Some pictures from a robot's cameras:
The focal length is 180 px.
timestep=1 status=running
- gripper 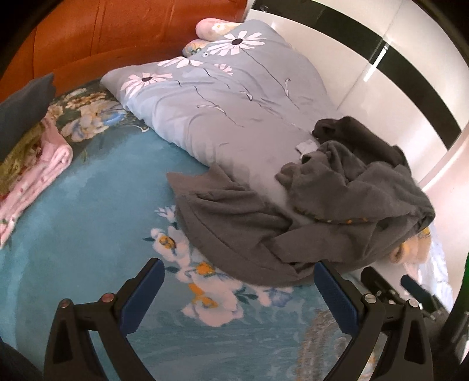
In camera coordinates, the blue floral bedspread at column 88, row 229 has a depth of 7.8 in.
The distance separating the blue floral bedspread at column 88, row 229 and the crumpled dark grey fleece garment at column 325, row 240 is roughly 14.3 in.
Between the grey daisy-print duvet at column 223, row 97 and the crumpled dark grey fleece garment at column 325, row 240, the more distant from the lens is the grey daisy-print duvet.
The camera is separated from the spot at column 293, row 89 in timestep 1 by 25.8 in.
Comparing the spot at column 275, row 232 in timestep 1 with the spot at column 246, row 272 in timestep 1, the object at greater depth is the spot at column 275, row 232 in timestep 1.
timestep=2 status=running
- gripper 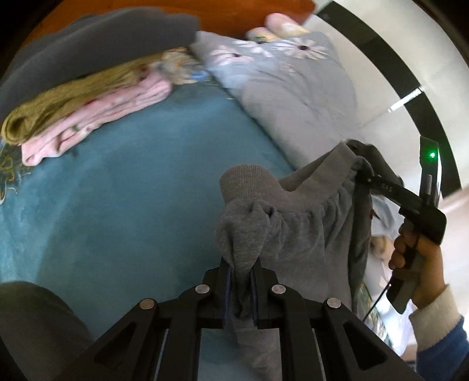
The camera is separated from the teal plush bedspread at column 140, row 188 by 8.9 in.
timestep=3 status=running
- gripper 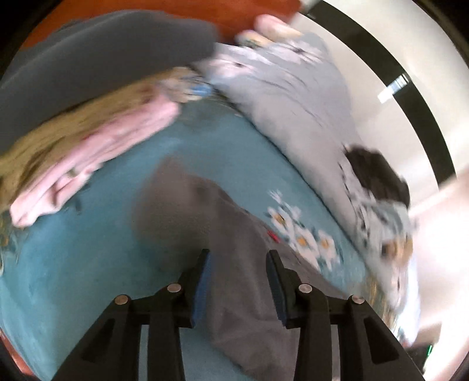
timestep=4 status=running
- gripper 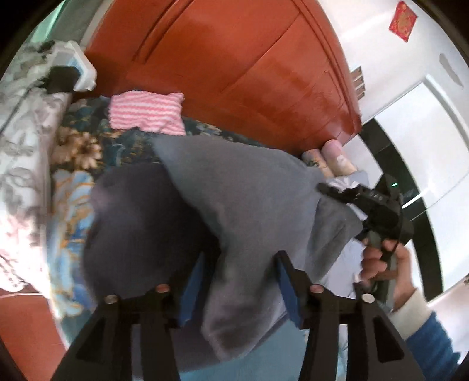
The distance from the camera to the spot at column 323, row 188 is 9.6 in.
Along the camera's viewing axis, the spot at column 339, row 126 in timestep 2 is 28.1 in out.
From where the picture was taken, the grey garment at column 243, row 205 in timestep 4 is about 5.5 in away.
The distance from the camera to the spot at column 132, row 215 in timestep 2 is 8.1 in.
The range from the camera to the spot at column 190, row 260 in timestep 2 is 8.8 in.
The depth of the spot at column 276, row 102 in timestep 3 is 16.2 in.
